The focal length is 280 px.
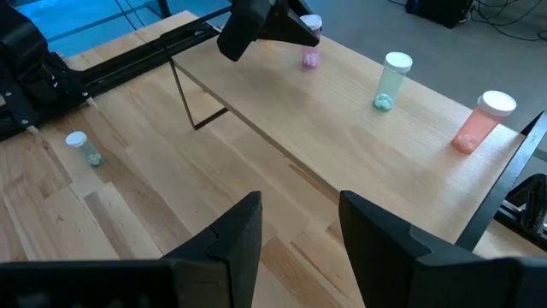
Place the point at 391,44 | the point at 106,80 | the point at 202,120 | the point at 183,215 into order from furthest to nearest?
the point at 391,44, the point at 106,80, the point at 202,120, the point at 183,215

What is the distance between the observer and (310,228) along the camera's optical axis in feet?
1.282

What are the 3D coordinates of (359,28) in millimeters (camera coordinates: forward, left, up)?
(2365, -686, 1072)

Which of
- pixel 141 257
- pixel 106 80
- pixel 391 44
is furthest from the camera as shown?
pixel 391 44

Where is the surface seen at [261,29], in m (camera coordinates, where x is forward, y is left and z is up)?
(0.292, 0.019, 0.131)

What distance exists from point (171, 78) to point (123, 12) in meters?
2.555

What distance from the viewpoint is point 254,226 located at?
0.083 m

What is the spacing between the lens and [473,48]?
2148mm

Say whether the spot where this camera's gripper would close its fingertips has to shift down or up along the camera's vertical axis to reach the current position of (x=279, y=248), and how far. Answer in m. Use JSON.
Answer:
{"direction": "down", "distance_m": 0.109}

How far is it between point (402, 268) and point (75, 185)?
0.516m

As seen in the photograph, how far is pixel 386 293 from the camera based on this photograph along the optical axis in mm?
70

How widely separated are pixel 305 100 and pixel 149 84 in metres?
0.414

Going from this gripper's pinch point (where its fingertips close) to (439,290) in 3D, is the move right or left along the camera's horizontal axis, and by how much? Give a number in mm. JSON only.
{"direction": "right", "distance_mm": 19}

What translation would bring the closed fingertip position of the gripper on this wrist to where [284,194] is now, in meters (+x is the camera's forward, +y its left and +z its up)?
(0.316, 0.003, -0.044)

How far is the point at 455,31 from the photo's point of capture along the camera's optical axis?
231.2cm

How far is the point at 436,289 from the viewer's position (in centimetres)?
5.2

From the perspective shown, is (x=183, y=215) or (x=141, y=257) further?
(x=183, y=215)

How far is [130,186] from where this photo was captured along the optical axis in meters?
0.436

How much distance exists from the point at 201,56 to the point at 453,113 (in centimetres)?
33.5

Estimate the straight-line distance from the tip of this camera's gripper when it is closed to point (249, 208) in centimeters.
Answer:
3.0

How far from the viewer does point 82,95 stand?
53.6 centimetres

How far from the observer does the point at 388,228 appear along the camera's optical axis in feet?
0.240

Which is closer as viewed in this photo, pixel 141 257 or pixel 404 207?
pixel 404 207

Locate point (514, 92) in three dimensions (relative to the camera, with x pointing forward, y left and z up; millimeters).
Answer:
(1828, -1569, 406)

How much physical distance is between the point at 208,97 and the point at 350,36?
2063mm

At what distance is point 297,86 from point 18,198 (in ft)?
1.510

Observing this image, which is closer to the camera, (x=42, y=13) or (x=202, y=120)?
(x=202, y=120)
